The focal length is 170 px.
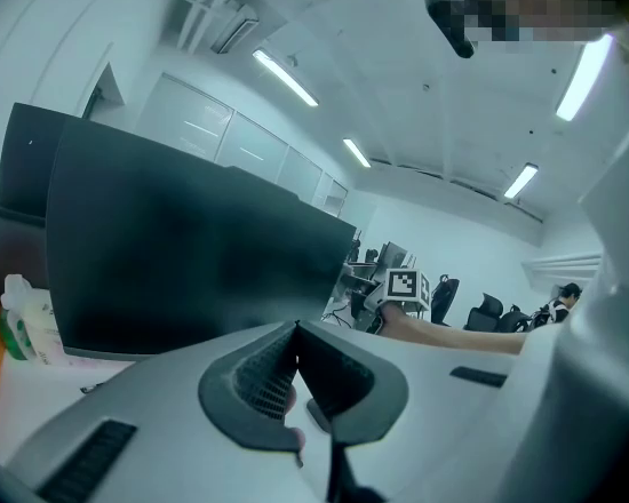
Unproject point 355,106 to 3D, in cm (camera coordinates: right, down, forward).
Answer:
(88.9, -286.7, 279.8)

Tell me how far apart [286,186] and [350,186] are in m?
2.441

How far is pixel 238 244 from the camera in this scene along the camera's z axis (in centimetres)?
23.4

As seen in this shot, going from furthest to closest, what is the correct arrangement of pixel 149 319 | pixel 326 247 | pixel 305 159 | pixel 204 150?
pixel 305 159, pixel 204 150, pixel 326 247, pixel 149 319

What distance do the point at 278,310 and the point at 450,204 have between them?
4994 millimetres

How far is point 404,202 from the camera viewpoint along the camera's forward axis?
4.303 metres

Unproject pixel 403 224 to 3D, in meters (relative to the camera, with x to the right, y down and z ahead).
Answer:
(2.330, -0.675, 4.306)

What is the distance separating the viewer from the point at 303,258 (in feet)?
1.104

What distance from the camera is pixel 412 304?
11.81 inches

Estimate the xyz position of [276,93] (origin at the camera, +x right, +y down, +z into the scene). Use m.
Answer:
(-0.597, -2.742, 2.259)

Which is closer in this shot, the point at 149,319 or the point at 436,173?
the point at 149,319

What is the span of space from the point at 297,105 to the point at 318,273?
3651 millimetres

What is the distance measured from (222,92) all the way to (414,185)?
186.39 inches

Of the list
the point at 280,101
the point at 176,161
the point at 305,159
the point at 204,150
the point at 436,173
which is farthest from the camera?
the point at 436,173

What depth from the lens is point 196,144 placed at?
1806 mm

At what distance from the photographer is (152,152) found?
123 millimetres

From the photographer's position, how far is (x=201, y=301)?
0.724ft

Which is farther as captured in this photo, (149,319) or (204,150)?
(204,150)

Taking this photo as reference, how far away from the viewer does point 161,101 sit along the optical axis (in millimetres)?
1201

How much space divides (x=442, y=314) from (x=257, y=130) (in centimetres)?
363.6

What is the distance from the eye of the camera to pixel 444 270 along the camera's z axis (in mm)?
3738

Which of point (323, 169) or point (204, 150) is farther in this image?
point (323, 169)

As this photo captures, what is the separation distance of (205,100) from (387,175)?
4649mm
